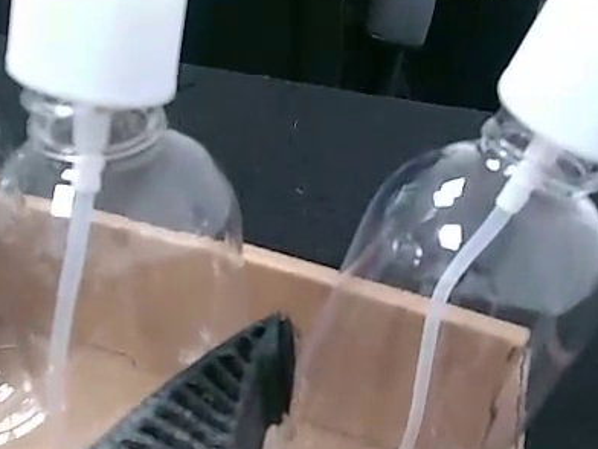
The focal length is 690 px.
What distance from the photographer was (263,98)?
0.971ft

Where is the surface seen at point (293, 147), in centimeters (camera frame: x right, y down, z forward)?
(-0.2, -3.0, 27.1)

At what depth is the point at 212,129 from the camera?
27.9cm

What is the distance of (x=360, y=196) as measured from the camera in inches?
9.81

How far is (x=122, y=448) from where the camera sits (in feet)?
0.311

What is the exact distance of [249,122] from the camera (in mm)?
282

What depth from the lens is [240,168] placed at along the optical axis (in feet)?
0.856

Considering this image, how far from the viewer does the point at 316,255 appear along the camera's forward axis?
0.226 metres

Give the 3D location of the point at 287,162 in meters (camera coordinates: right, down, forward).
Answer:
(-0.004, -0.023, 0.263)

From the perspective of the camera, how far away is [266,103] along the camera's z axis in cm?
29.4

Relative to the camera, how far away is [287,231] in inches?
9.25
